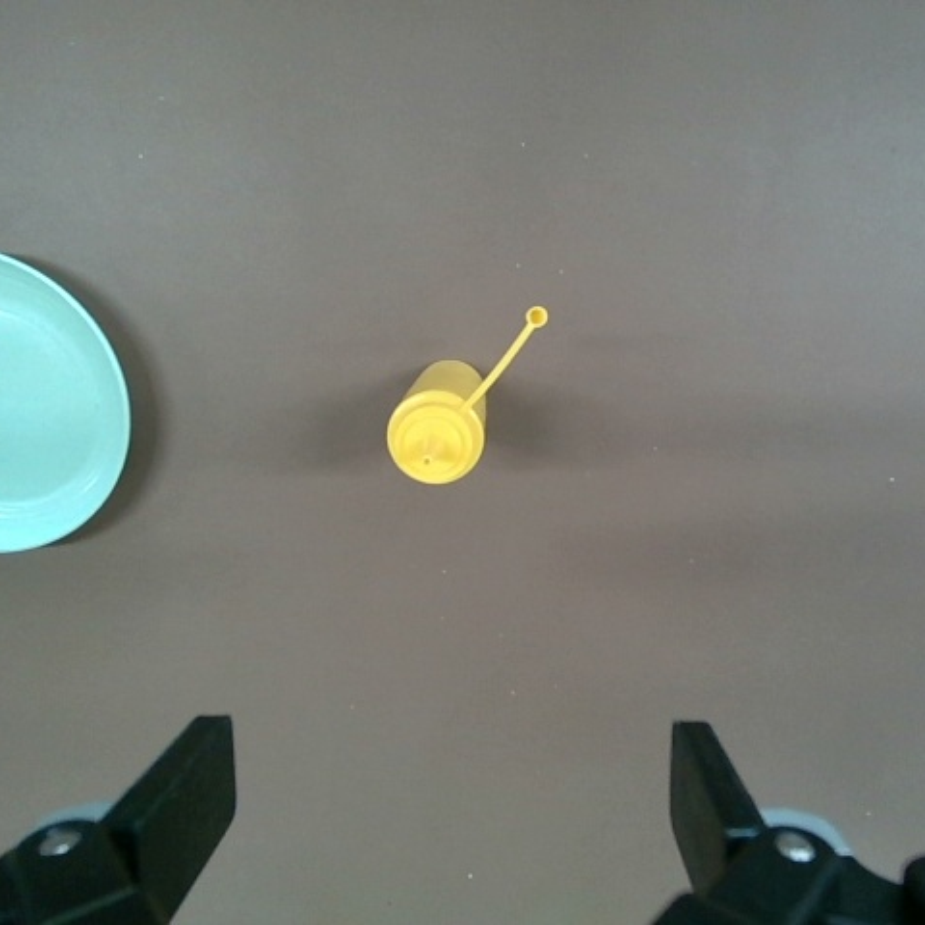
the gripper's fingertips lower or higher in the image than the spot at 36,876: Higher
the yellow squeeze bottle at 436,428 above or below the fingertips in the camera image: Above
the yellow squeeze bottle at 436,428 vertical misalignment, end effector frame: 5.5 centimeters up
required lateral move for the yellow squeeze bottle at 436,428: Left
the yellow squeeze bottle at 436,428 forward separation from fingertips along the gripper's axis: 20.0 centimeters
